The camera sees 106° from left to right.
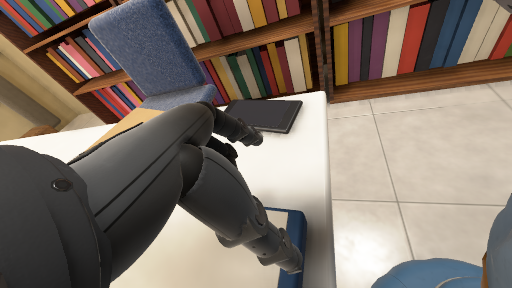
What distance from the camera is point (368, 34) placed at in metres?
1.194

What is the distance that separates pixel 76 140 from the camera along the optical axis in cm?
58.0

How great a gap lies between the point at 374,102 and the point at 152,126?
5.159 ft

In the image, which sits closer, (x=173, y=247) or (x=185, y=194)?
(x=185, y=194)

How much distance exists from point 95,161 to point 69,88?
272.7cm

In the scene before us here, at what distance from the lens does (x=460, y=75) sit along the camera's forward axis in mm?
1230

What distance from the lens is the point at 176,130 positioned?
87mm

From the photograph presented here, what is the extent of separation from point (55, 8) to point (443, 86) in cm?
281.0

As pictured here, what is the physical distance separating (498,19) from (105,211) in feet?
5.900

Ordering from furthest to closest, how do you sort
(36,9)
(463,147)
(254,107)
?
(36,9)
(463,147)
(254,107)

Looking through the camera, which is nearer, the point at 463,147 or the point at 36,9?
the point at 463,147

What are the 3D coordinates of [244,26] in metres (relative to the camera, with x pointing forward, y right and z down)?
(1.296, -0.077, -0.782)

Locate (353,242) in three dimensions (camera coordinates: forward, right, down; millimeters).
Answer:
(855, 428, 432)

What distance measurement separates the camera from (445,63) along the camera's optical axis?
1231 millimetres

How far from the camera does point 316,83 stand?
1673 mm

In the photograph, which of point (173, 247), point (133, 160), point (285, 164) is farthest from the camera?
point (285, 164)

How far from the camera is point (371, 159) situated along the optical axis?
42.74 inches

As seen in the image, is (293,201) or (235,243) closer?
(235,243)

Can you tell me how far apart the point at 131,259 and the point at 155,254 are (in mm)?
186

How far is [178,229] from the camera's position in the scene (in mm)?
223

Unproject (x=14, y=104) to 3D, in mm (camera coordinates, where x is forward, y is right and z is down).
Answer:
(2601, -3226, -528)

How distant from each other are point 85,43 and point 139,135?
90.47 inches

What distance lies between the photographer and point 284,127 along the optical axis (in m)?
0.311
